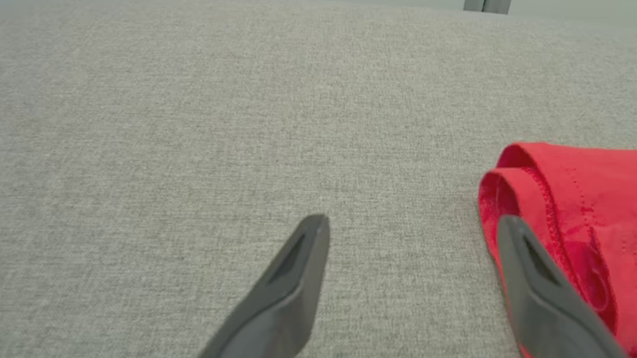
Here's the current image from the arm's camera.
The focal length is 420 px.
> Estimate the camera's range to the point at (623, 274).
About 0.122 metres.
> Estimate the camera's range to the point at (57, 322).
About 0.155 metres.
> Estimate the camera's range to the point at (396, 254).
About 0.165 metres.
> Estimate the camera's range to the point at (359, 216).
About 0.180 metres.
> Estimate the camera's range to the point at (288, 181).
About 0.196 metres.
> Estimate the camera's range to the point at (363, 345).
About 0.141 metres.
